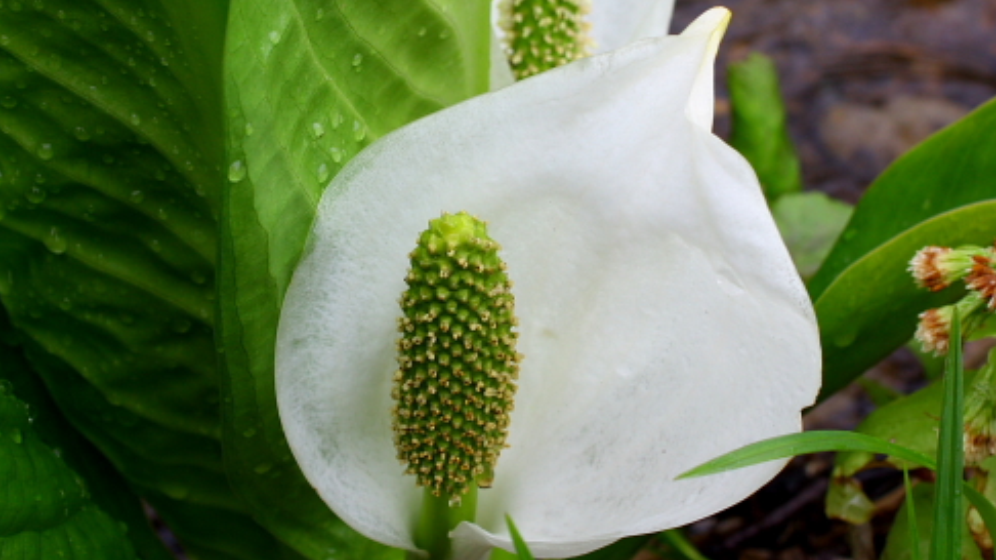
* **the large green leaf near [962, 202] ↔ the surface at [513, 146] distance:** 13.4 cm
* **the white petal-like bract near [589, 296]–the surface at [374, 212] distance:** 4.7 cm
* **lens-to-large green leaf near [962, 202] distance:** 50.9 cm
* **the white petal-like bract near [589, 296] distance from viewpoint:** 43.8 cm
* **measured depth of the surface at [374, 212]:** 42.3 cm
* **measured depth of the surface at [513, 146]:** 42.1 cm
* **depth of the surface at [759, 271]:** 41.2 cm
* **the surface at [597, 158] camera depth:** 41.8 cm
